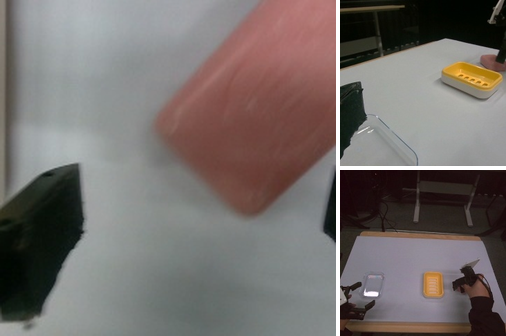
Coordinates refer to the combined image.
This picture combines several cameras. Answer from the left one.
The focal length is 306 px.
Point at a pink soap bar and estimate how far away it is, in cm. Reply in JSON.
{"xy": [286, 105], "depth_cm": 9.9}
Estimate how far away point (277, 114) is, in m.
0.10
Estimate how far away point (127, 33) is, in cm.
12.7
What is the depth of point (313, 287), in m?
0.14
